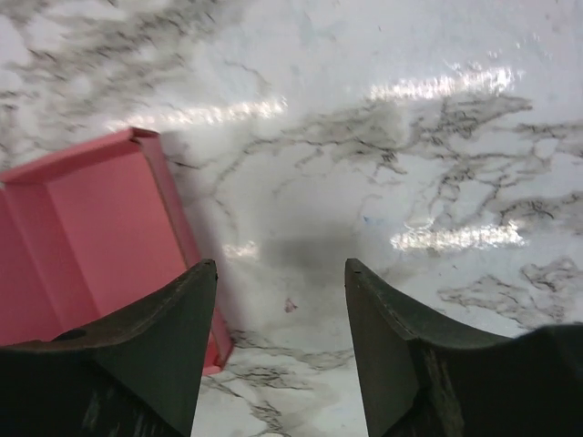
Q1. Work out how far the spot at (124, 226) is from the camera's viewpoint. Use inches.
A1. 7.9

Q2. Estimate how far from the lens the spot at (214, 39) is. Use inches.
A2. 6.8

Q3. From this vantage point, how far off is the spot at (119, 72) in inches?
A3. 7.2

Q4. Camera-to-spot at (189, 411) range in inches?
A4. 4.3

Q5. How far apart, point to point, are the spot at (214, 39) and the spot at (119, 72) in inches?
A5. 2.1

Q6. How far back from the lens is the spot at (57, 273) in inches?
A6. 7.8

